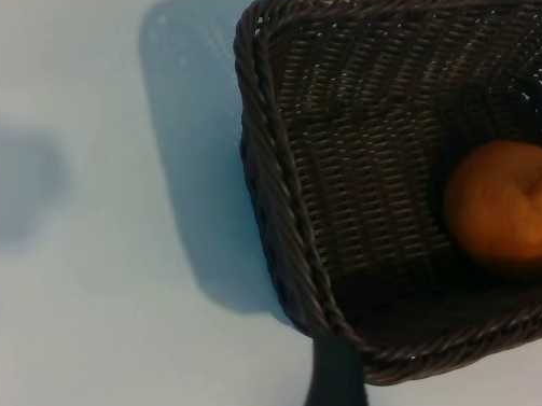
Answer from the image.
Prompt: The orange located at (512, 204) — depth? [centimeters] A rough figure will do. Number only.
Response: 36

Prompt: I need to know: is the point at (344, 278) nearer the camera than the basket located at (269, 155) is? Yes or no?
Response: no

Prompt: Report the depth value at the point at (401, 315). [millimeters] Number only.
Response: 359

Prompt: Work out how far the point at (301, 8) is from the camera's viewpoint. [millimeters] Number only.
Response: 311

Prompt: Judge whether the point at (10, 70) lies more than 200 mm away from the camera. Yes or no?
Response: yes

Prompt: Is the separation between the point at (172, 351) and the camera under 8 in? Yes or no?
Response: no

